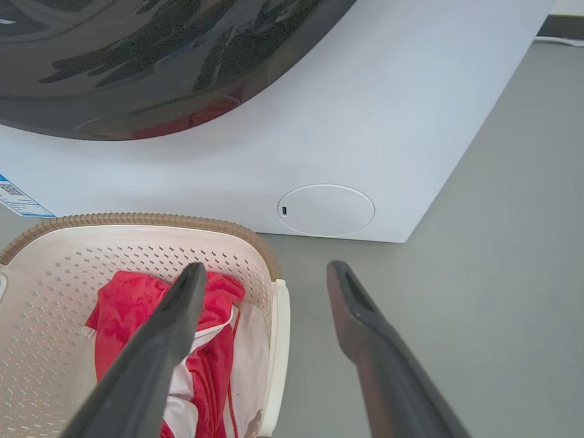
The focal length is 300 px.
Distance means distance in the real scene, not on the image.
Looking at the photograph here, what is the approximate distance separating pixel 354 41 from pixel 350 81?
0.026 metres

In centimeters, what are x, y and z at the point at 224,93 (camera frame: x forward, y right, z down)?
(17.1, -3.9, -7.4)

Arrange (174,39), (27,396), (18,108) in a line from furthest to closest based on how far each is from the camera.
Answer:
(27,396) → (18,108) → (174,39)

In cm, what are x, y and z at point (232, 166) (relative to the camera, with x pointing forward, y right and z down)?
(28.3, -5.7, -5.0)

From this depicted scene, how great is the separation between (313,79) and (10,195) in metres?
0.461

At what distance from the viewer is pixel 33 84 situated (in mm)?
185

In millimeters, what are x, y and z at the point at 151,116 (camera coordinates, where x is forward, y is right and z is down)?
(194, -96, -70)

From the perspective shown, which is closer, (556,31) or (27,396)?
(27,396)

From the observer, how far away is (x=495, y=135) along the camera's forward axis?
0.519m

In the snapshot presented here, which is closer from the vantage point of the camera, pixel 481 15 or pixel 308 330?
pixel 481 15

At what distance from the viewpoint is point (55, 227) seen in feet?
0.948

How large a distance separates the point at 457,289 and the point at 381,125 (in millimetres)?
262

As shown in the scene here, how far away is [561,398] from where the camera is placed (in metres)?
0.322

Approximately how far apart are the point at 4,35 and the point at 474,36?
28.6 cm

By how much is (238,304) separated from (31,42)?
10.68 inches

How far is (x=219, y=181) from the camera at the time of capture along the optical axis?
305 millimetres

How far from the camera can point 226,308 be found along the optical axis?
0.280m

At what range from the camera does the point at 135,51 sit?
0.159 meters

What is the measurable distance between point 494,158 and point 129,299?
1.877 ft

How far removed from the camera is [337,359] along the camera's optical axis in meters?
0.344

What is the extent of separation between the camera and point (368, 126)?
0.230m

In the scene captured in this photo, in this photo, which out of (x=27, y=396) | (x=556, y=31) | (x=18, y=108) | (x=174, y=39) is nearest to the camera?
(x=174, y=39)

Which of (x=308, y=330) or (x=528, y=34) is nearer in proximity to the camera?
(x=528, y=34)
